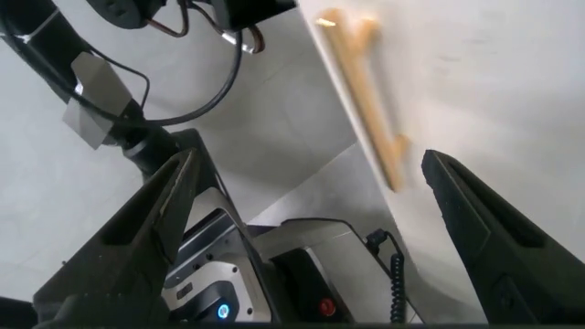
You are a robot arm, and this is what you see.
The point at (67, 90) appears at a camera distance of 41.1 centimeters.
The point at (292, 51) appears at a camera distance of 77.8 centimeters.
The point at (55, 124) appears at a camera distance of 62.9 centimeters.
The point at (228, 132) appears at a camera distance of 85.7 centimeters.
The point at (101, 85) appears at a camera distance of 44.6 centimeters.
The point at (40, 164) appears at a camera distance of 66.5 centimeters.
